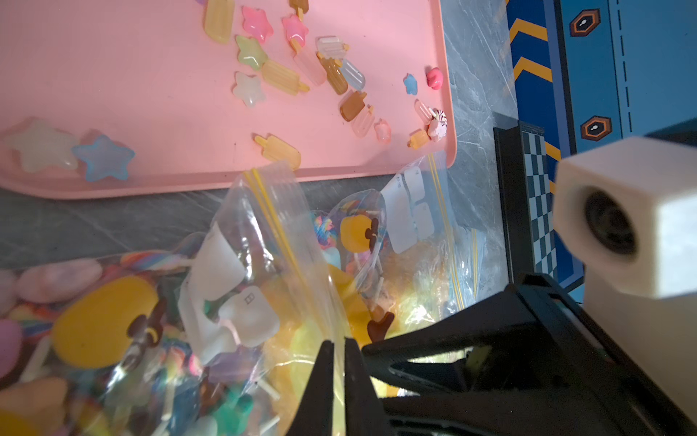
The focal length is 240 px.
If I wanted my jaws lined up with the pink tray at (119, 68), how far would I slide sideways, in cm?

Just about 11.3 cm left.

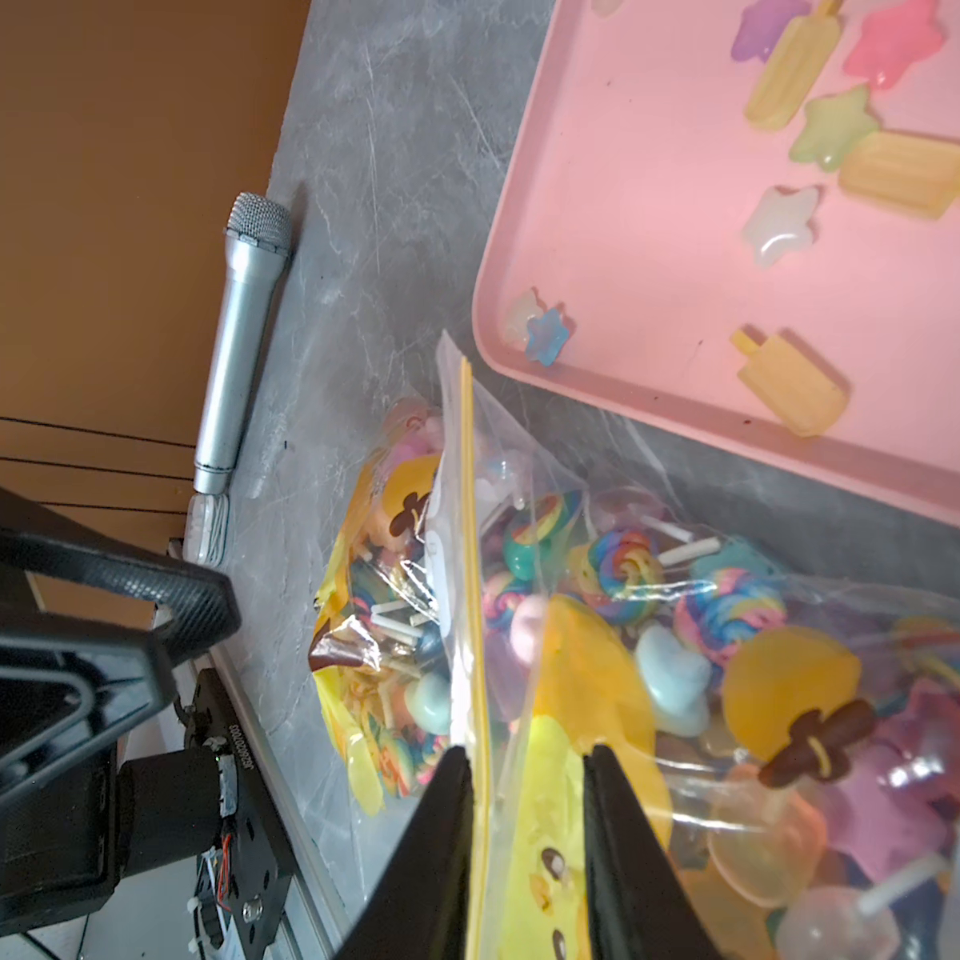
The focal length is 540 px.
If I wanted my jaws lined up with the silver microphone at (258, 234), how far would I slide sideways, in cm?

Just about 20.9 cm left.

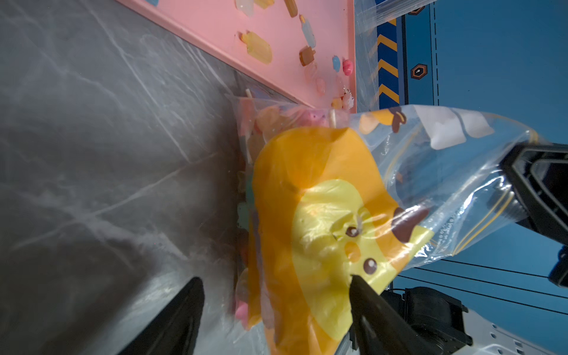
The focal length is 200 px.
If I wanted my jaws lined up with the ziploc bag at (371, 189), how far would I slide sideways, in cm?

Just about 5.1 cm right.

